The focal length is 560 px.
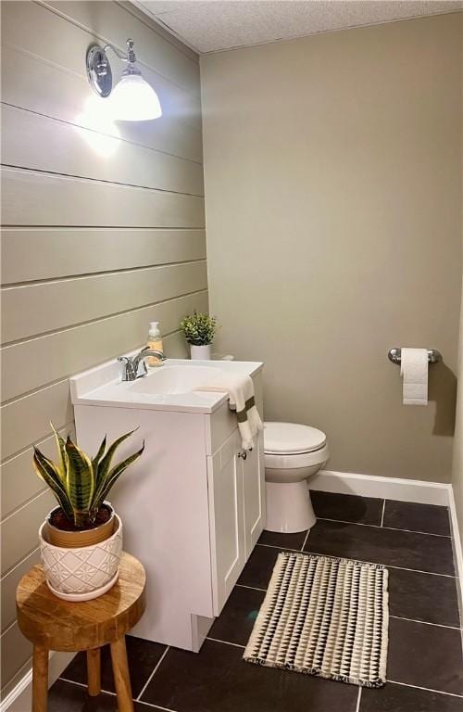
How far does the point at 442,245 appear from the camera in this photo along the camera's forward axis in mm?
2617

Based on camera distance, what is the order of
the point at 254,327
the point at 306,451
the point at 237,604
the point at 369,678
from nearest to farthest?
the point at 369,678
the point at 237,604
the point at 306,451
the point at 254,327

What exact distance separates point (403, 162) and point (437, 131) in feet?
0.63

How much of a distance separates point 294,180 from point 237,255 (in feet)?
1.56

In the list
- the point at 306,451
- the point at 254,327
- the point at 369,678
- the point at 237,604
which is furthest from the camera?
the point at 254,327

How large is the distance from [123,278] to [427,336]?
1.47m

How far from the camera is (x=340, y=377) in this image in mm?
2896

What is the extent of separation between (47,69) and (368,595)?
2.14 meters

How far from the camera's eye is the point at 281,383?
3.01 m

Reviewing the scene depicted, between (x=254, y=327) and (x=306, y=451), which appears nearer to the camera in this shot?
(x=306, y=451)

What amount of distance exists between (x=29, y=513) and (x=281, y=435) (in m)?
1.30

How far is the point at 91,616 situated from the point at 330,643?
3.01ft

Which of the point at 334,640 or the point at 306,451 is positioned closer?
the point at 334,640

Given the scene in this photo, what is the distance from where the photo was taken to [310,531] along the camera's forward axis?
2.63 metres

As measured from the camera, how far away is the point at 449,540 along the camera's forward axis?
2.53 m

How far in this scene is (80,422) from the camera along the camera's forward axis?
1919 millimetres

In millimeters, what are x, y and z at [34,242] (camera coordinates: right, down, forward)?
(-595, -343, 1709)

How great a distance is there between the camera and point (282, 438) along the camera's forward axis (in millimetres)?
2660

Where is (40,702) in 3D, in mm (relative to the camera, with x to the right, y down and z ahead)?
(-493, 892, 1457)

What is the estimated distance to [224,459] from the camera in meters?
1.90

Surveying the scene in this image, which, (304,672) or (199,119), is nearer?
(304,672)

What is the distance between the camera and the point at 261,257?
294 cm

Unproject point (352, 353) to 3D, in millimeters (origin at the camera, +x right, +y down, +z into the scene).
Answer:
(611, -12, 2855)
